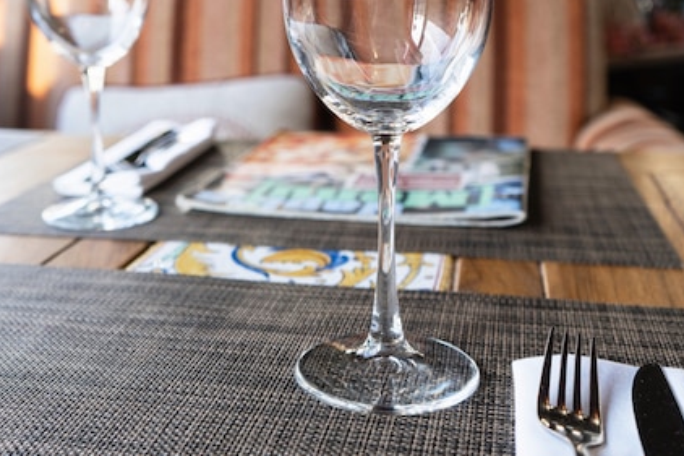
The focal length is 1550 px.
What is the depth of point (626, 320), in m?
0.845
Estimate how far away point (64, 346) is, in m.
0.815
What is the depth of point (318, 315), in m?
0.852
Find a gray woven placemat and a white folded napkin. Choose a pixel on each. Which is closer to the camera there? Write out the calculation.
Gray woven placemat: pixel (551, 228), depth ≈ 100.1 cm
White folded napkin: pixel (149, 167), depth ≈ 112.1 cm
Depths: 100.1 < 112.1
Closer: gray woven placemat
